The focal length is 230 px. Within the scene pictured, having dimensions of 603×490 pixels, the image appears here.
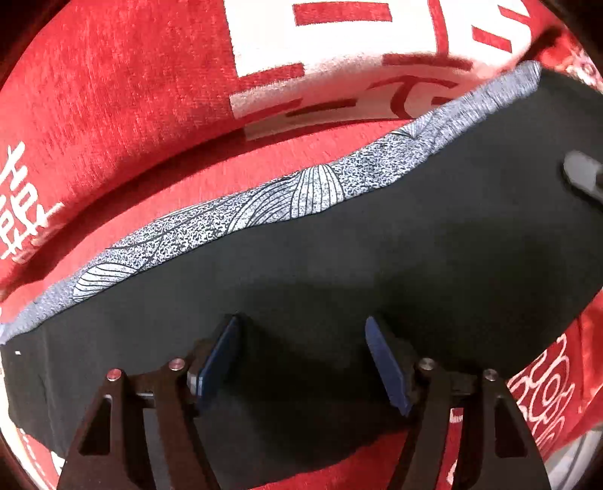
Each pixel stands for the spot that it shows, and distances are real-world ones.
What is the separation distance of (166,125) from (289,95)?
3.70 inches

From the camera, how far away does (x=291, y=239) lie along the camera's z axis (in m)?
0.128

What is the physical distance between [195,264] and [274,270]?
48 millimetres

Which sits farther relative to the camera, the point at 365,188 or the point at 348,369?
the point at 365,188

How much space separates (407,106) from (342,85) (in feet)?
0.352

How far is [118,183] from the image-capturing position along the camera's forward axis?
15.3 centimetres

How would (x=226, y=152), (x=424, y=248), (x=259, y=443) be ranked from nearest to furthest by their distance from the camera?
1. (x=259, y=443)
2. (x=424, y=248)
3. (x=226, y=152)

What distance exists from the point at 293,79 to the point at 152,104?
0.103 m

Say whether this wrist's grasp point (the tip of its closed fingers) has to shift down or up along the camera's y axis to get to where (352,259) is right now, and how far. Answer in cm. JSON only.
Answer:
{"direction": "up", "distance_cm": 3.3}

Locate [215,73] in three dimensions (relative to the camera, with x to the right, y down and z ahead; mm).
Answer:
(-59, -122, 111)

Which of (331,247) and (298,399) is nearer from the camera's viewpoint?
(298,399)

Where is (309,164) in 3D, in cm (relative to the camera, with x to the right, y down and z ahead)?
(0.5, -7.3, 17.4)

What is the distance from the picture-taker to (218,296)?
11.9 centimetres

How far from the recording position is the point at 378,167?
0.436ft

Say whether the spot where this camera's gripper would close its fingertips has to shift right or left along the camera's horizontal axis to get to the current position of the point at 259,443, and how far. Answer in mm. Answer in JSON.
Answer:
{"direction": "left", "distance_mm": 23}

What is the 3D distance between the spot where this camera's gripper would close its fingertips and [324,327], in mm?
21

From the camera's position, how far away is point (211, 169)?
182 millimetres

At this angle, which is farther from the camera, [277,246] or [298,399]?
[277,246]

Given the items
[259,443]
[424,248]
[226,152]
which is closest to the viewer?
[259,443]

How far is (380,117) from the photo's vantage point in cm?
20.3

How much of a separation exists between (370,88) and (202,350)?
234 millimetres

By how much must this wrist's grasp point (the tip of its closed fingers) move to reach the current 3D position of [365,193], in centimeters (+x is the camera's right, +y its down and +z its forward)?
(3.8, -7.3, 0.4)

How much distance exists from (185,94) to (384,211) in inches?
6.10

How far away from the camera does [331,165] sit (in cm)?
13.4

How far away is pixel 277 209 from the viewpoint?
0.129 metres

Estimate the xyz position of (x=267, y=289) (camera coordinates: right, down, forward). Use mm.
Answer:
(-19, 17, 120)

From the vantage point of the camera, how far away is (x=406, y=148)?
0.437ft
